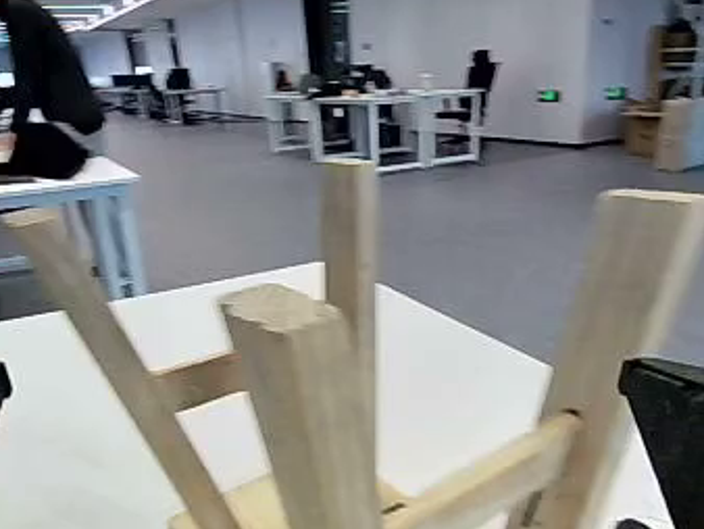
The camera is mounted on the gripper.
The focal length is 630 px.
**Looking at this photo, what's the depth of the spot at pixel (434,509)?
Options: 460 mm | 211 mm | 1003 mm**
211 mm

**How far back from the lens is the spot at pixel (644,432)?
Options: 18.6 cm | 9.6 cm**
9.6 cm

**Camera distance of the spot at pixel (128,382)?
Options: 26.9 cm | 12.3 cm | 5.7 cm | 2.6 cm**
26.9 cm

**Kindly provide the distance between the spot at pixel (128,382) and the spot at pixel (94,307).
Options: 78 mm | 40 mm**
40 mm

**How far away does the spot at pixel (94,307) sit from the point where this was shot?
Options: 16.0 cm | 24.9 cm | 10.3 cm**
24.9 cm

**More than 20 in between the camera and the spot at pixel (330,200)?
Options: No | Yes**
No

